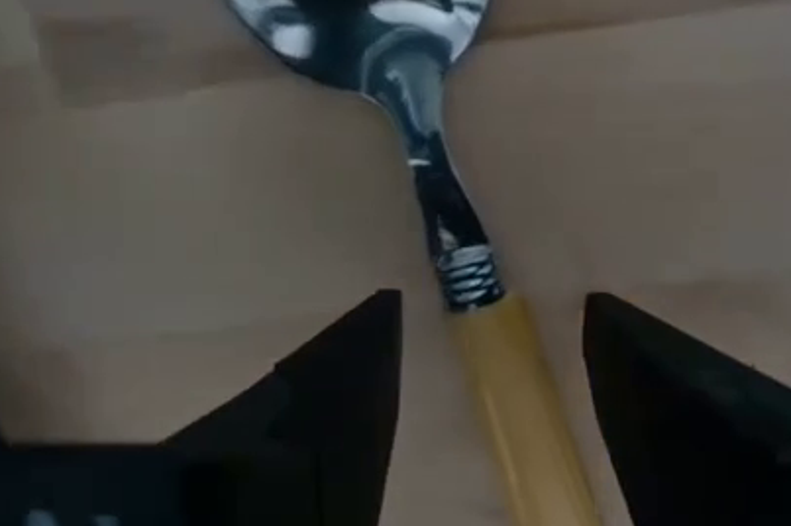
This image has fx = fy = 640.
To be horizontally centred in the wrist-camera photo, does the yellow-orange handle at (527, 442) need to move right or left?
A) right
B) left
B
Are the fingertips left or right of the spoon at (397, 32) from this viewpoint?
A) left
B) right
B
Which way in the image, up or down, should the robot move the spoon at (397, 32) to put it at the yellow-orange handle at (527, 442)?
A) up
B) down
B
